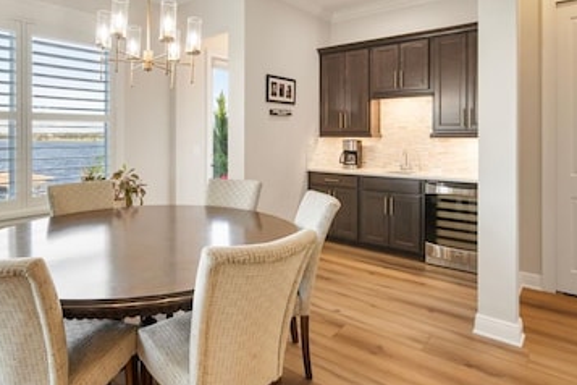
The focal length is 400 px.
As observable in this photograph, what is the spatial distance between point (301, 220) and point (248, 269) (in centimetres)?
104

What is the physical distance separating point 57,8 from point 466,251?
4.35m

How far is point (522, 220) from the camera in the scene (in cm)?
359

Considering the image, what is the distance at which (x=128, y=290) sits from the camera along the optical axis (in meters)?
1.30

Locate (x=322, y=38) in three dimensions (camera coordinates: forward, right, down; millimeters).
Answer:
(4901, 388, -1935)

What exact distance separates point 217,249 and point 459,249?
133 inches

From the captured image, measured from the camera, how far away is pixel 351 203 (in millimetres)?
4644

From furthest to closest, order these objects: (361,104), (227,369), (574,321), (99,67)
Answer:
(361,104) > (99,67) > (574,321) > (227,369)

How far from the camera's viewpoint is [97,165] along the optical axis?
12.3 feet

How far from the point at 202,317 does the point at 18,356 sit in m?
0.56

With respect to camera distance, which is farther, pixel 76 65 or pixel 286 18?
pixel 286 18

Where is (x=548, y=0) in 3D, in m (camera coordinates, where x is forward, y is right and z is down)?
(3.30, 2.03, -1.54)

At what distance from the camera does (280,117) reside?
14.1 feet

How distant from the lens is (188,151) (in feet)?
14.9

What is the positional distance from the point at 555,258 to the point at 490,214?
4.07ft

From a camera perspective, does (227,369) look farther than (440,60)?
No

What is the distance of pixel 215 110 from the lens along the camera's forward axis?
5231mm

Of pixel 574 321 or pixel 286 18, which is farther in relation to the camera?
pixel 286 18

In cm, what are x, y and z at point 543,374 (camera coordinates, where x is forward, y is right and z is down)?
(238, 133, 95)

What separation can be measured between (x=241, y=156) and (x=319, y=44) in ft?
6.46

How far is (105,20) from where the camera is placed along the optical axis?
6.68 feet

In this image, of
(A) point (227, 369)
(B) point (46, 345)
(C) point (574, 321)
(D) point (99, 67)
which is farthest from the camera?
(D) point (99, 67)

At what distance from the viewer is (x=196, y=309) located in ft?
4.11
